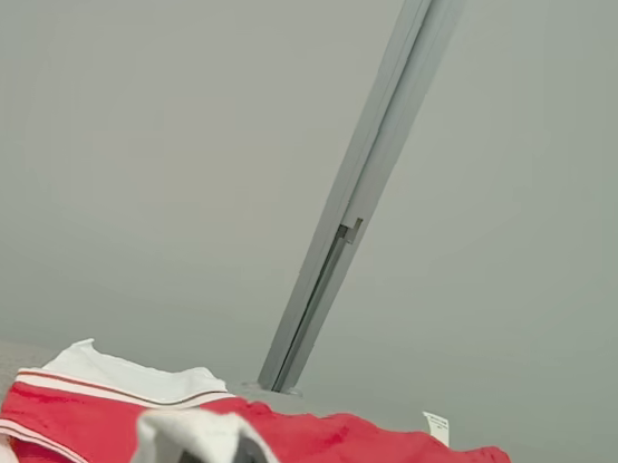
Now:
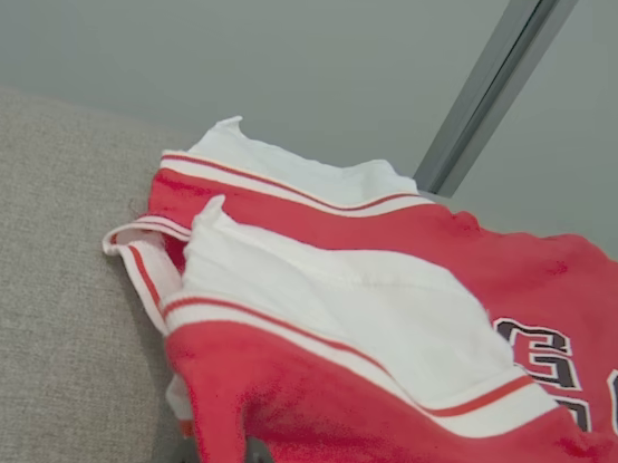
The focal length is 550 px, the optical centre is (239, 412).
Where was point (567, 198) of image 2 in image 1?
[388, 381]
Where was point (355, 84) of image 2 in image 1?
[203, 305]
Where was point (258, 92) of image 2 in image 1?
[125, 312]
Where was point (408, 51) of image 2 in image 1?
[241, 282]
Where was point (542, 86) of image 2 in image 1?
[348, 302]
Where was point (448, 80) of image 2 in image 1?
[276, 301]
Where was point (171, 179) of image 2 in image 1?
[23, 389]
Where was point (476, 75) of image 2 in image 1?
[296, 297]
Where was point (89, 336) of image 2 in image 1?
out of view
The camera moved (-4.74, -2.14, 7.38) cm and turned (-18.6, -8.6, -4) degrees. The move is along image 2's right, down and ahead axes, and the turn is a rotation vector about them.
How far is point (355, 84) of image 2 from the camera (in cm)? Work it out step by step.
In image 1: (203, 305)
Lens distortion: small
Corrected for the turn = (203, 305) rotated by (18.6, 8.6, 4) degrees = (303, 99)
Shift in x = 303 − 355 = -52 px
Pixels from centre = 303 − 239 = 64 px
Depth = (focal length × move right − pixels from centre × move ahead) / shift = (550 × (-4.74) − 64 × 7.38) / (-52) = (-2607 − 472.32) / (-52) = -3079.32 / (-52) = 59.2 cm
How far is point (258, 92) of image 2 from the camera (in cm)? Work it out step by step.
In image 1: (125, 312)
Lens distortion: small
Corrected for the turn = (125, 312) rotated by (18.6, 8.6, 4) degrees = (216, 106)
Shift in x = 216 − 258 = -42 px
Pixels from centre = 216 − 239 = -23 px
Depth = (focal length × move right − pixels from centre × move ahead) / shift = (550 × (-4.74) − (-23) × 7.38) / (-42) = (-2607 − (-169.74)) / (-42) = -2437.26 / (-42) = 58.0 cm
